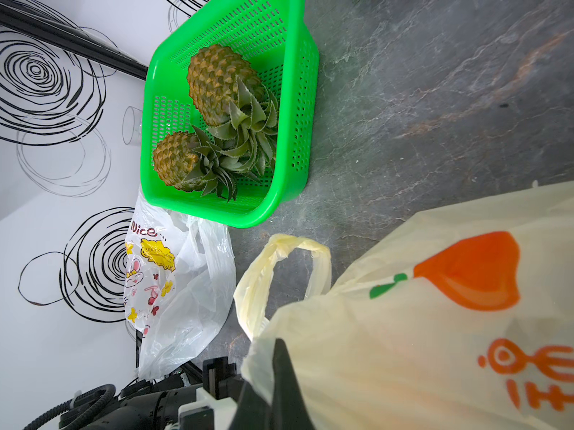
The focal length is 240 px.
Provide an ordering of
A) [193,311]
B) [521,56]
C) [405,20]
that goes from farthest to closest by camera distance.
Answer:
[193,311] > [405,20] > [521,56]

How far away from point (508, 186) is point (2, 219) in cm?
87.7

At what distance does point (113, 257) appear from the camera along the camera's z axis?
67.0cm

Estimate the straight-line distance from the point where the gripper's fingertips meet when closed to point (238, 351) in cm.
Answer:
36.9

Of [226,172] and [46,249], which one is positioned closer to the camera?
[226,172]

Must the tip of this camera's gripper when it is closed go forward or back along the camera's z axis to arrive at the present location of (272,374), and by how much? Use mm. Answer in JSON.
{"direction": "back", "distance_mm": 22}

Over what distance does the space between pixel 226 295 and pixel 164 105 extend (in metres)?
0.370

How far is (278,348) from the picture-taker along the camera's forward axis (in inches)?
3.38

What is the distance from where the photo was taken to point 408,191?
0.822 feet

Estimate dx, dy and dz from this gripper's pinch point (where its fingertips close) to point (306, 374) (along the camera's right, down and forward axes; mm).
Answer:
(15, 24, 26)

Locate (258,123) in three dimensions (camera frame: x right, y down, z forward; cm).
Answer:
(-3.5, -10.3, 29.0)

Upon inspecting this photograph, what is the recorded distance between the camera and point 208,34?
347 millimetres

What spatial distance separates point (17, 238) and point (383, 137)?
789 mm

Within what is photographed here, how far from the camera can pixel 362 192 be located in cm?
28.1

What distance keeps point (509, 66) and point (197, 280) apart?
485mm

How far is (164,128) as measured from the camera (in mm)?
472

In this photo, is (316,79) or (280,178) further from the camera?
(316,79)

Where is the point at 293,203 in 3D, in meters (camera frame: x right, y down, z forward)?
(0.008, -0.015, 0.342)

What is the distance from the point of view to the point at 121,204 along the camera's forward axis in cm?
68.5

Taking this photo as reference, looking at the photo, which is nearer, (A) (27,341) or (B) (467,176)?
(B) (467,176)

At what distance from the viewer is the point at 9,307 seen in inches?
20.00

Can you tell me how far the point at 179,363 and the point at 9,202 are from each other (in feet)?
1.723

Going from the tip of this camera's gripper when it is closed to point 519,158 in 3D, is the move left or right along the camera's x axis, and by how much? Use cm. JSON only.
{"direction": "right", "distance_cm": 18.8}

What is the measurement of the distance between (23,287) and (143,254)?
0.293 metres

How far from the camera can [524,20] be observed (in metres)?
0.201

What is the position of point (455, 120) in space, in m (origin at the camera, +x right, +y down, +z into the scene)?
(0.151, -0.080, 0.228)

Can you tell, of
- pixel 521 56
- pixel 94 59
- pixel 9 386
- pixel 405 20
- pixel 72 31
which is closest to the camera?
pixel 521 56
